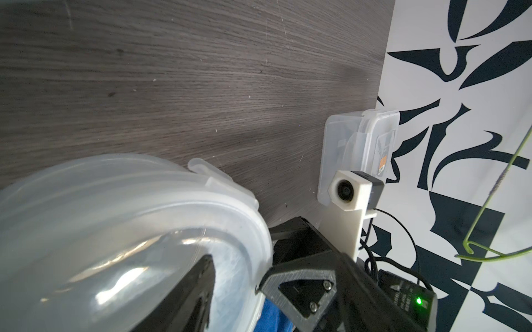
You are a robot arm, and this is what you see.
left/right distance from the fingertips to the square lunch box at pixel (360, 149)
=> Right 0.128 m.
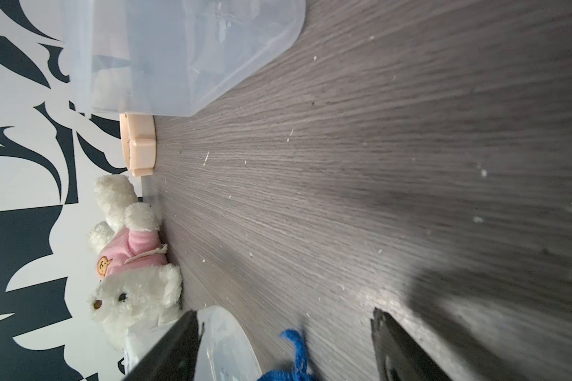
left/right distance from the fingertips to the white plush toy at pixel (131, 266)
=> Left 0.265 m.
